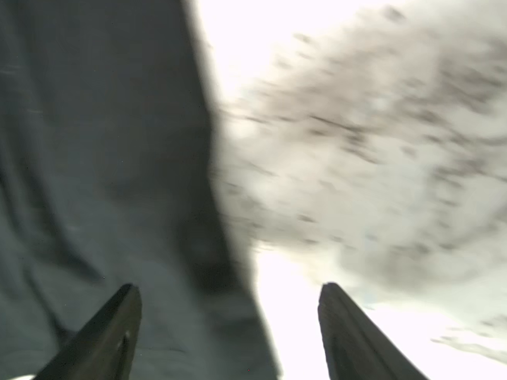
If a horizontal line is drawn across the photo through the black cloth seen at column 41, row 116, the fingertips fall below it.
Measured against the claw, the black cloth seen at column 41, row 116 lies left.
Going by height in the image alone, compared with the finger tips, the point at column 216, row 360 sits lower.
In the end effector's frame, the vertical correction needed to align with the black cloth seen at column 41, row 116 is 2 in up.
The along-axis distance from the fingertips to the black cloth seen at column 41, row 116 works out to 2 in.
